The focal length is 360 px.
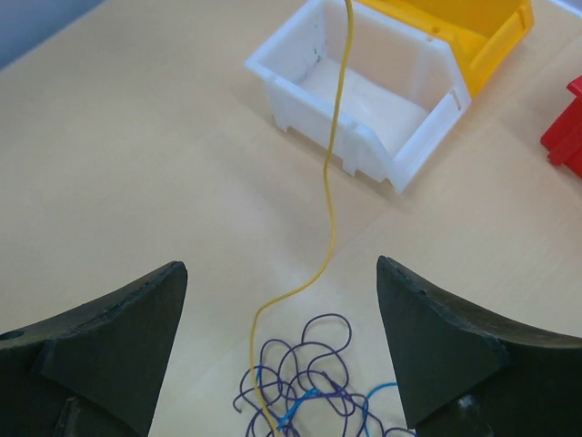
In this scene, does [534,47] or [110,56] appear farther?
[110,56]

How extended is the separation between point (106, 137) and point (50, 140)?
75 millimetres

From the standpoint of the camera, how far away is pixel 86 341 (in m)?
0.08

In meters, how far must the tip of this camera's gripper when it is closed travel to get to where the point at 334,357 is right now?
0.18

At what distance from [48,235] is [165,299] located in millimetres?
337

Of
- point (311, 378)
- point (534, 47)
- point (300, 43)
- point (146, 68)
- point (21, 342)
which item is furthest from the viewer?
point (146, 68)

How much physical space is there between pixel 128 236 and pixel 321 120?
22.6 centimetres

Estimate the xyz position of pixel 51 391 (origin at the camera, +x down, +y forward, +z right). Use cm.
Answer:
(3.2, 6.7, -4.5)

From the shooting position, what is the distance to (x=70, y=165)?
413 millimetres

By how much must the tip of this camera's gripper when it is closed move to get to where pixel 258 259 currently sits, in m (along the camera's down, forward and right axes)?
(0.018, 0.192, -0.027)

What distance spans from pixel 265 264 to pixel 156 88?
267 mm

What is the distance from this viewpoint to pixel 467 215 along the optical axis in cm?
33.1

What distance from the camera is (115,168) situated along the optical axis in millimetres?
402

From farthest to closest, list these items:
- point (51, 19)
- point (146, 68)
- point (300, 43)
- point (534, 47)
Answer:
point (51, 19)
point (146, 68)
point (534, 47)
point (300, 43)

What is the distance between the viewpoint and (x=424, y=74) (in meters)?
0.34

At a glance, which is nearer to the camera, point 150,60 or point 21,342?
point 21,342

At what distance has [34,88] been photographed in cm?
46.7

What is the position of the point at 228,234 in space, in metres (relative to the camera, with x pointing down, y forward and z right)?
(0.013, 0.355, -0.063)

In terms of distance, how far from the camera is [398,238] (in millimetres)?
331

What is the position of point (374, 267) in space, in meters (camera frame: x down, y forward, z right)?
(0.042, 0.325, 0.073)

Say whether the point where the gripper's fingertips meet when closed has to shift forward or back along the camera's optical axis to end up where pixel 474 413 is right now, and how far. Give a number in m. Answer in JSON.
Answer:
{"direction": "back", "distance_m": 0.079}

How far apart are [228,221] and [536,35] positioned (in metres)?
0.40

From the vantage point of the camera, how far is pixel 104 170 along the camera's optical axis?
40.3cm

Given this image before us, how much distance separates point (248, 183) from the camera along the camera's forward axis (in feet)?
1.22

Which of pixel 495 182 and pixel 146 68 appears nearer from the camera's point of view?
pixel 495 182

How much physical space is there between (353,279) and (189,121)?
0.26m

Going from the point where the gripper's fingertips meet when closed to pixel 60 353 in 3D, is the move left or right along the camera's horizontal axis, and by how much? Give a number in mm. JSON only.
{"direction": "left", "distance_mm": 40}
